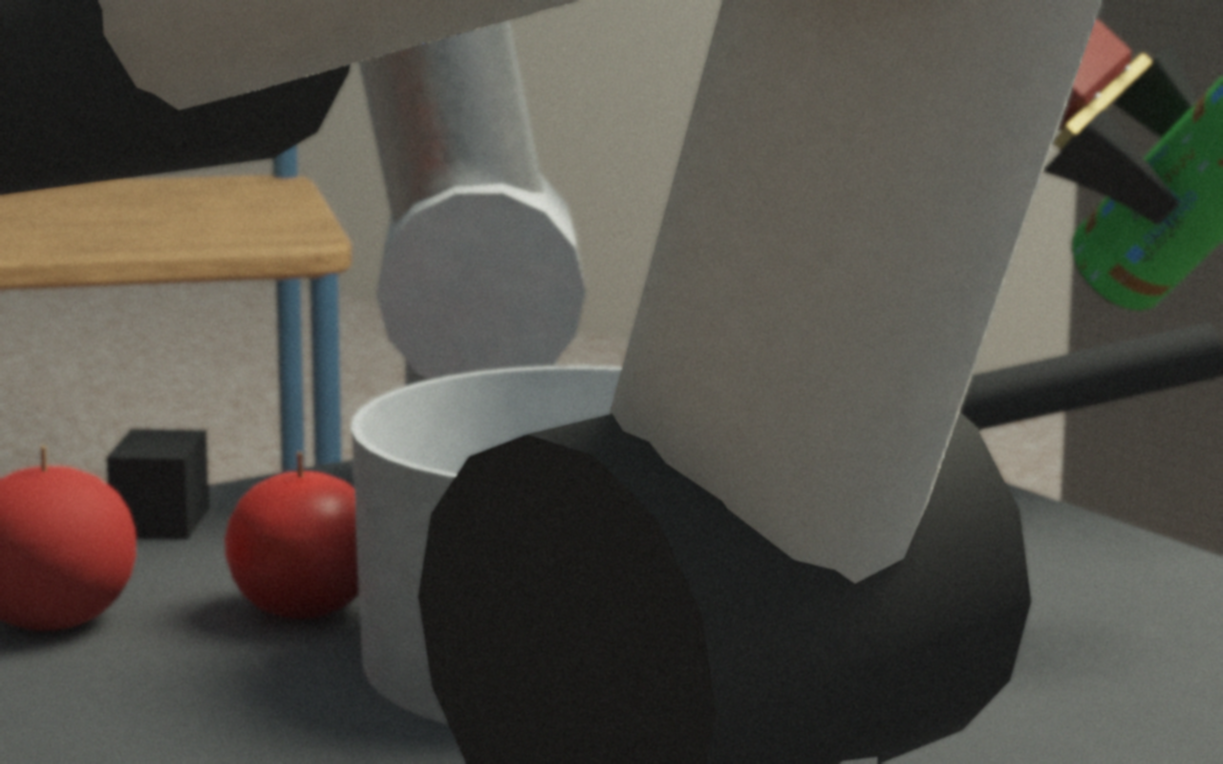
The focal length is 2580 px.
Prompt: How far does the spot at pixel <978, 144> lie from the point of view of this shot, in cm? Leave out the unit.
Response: 52.3

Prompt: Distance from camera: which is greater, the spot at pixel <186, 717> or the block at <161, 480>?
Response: block at <161, 480>

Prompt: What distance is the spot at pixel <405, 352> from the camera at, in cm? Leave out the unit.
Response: 115.2

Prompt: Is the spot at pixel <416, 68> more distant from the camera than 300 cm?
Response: no

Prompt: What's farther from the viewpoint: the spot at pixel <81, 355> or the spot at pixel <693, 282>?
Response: spot at pixel <81, 355>

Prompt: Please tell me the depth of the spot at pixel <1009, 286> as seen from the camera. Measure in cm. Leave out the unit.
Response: 369.5

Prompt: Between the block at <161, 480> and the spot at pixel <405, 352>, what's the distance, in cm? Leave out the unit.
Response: 12.1

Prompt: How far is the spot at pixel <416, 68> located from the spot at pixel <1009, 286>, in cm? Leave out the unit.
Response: 264.1

